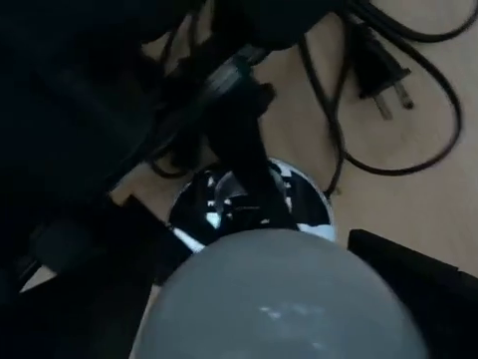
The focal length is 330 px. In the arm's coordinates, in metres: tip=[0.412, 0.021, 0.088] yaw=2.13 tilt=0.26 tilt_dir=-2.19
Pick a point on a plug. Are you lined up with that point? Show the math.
Plug: at (380, 73)
Where the gripper would land: (253, 236)
Error right in the image ≈ 0.068 m
Error up in the image ≈ 0.069 m
Image right, in the arm's axes = (cos(yaw), sin(yaw)) = (cos(2.13), sin(2.13)) = (-0.531, 0.848)
Image up, in the arm's axes = (-sin(yaw), cos(yaw)) = (-0.848, -0.531)
Move = error right × image right + error up × image up = 0.068 × (-0.531, 0.848) + 0.069 × (-0.848, -0.531) = (-0.095, 0.021) m
Target = tip + move = (0.412, 0.021) + (-0.095, 0.021) = (0.317, 0.042) m
Length of the move = √((-0.095)² + 0.021²) = 0.097 m
Lined up (within 0.02 m)? 0.097 ≥ 0.02, so no
